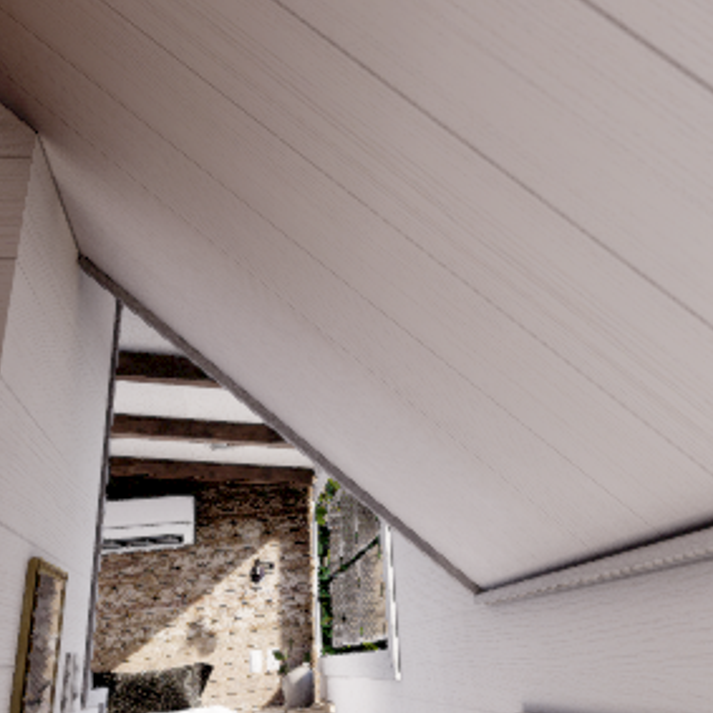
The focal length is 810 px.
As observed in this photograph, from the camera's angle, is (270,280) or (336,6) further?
(270,280)

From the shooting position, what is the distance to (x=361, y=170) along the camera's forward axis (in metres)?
0.94

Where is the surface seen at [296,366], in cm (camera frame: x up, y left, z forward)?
(-1, 12, 170)

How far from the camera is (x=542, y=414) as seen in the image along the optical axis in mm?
1123

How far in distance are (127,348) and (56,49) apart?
8.89ft

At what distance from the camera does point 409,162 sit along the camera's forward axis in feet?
2.83

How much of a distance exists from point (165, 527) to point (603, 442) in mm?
5294

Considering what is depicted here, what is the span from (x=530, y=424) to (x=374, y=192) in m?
0.43

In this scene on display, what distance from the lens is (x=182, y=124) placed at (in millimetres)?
1176

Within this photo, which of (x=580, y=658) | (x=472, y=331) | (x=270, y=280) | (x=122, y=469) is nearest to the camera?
(x=472, y=331)

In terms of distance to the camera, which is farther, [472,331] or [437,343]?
[437,343]

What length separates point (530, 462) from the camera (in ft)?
4.20

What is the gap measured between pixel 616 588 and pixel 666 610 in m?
0.16

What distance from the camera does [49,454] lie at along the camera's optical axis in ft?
6.47

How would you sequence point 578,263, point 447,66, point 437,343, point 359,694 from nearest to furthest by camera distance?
point 447,66 → point 578,263 → point 437,343 → point 359,694

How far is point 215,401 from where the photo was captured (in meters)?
4.65

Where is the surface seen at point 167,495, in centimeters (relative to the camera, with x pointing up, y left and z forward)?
(-92, 131, 627)

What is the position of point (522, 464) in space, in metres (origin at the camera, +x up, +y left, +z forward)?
(-0.16, -0.27, 1.31)

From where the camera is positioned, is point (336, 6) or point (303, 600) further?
point (303, 600)

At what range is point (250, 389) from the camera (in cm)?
208

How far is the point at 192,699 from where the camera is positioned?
5715mm

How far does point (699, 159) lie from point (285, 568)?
19.3ft

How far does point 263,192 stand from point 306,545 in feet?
17.5
